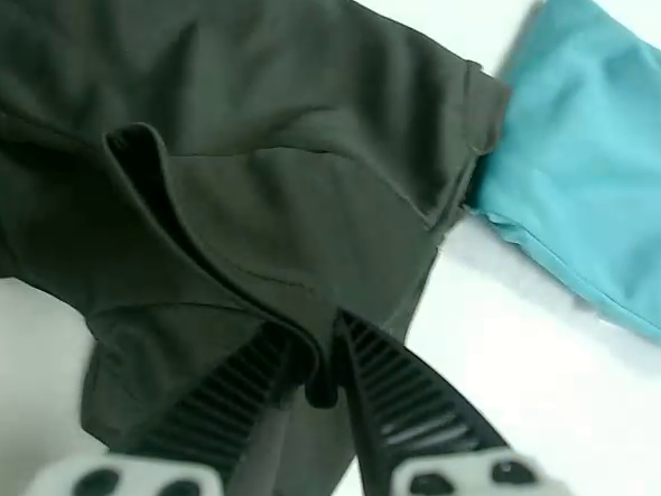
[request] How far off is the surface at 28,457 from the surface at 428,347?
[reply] 17.2cm.
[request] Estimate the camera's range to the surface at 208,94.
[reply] 21.7cm.
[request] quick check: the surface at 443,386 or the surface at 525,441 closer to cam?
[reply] The surface at 443,386.
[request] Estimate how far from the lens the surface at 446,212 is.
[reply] 22.2cm.
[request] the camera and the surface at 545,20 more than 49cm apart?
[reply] Nope.
